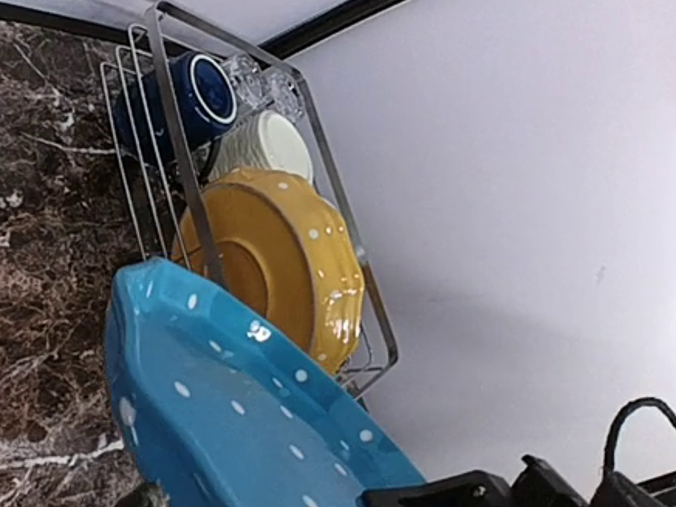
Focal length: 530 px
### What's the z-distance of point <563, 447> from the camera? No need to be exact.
77 cm

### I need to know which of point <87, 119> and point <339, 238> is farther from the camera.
point <87, 119>

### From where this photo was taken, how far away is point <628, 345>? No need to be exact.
71 cm

